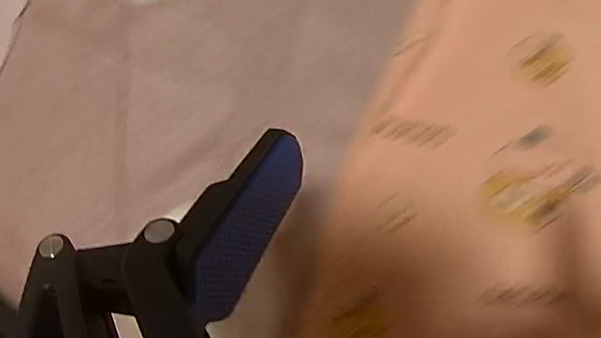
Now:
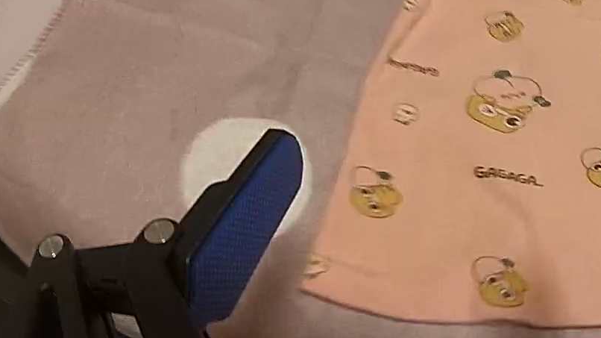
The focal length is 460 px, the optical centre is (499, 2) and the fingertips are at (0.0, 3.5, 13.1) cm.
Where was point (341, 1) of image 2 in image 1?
[324, 26]
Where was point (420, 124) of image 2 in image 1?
[421, 224]
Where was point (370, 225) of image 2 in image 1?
out of view
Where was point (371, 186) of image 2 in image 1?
[354, 315]
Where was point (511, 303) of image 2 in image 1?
out of view
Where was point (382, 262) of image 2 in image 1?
out of view
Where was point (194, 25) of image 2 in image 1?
[141, 71]
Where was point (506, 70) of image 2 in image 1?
[544, 124]
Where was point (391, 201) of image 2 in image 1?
[379, 337]
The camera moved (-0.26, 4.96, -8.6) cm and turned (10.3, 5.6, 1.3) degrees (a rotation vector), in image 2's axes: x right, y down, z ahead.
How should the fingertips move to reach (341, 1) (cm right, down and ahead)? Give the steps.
Same point in image 1: (324, 26)
Lens distortion: small
Without the rotation = (324, 26) rotated by (-10.3, -5.6, -1.3) degrees = (266, 119)
Shift in y = 119 - 1 = 118 px
Pixels from centre = 119 - 2 = 117 px
Depth = (focal length × move down - pixels from centre × move ahead) / shift = (460 × 4.96 - 117 × (-8.6)) / 118 = (2281.6 - (-1006.2)) / 118 = 3287.8 / 118 = 27.9 cm
Right of the camera ≈ -10.0 cm
Down from the camera ≈ -0.1 cm
From the fingertips = (right, down, depth) - fingertips = (-10.0, -0.1, 27.9) - (0.0, 3.5, 13.1) = (-10.0, -3.6, 14.8) cm
Between the fingers? no
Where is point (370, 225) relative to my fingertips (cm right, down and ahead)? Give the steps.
Same point in image 1: out of view, so can't triangulate
Depth by eye ≈ 17.3 cm
Right of the camera ≈ -5.4 cm
Down from the camera ≈ 9.4 cm
From the fingertips = (right, down, depth) - fingertips = (-5.4, 9.4, 17.3) - (0.0, 3.5, 13.1) = (-5.4, 5.9, 4.2) cm
Between the fingers? no
